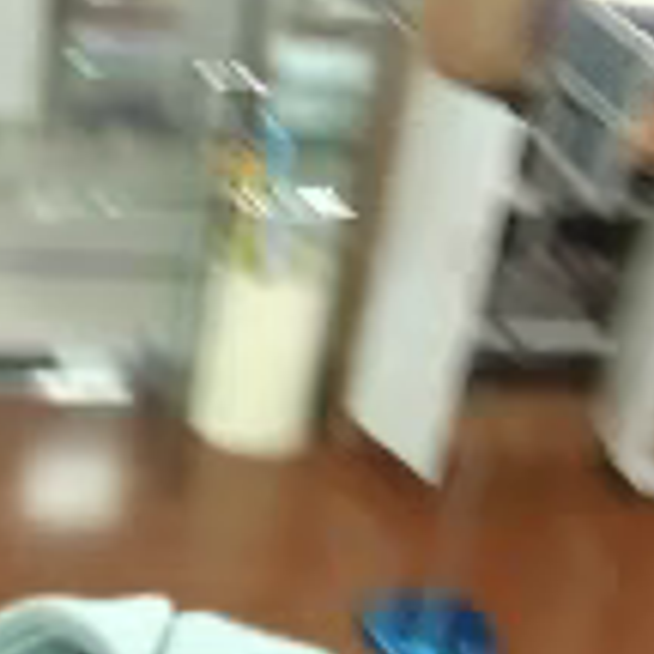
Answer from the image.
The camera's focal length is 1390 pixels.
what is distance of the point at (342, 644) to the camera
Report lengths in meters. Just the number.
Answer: 1.205
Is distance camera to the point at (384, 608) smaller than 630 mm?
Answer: No.
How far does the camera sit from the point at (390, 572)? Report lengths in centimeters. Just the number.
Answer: 132.1
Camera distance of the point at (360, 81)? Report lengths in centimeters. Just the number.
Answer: 151.2
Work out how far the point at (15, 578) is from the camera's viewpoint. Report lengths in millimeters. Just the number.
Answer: 1204
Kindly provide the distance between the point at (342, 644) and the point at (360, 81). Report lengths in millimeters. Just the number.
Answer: 619
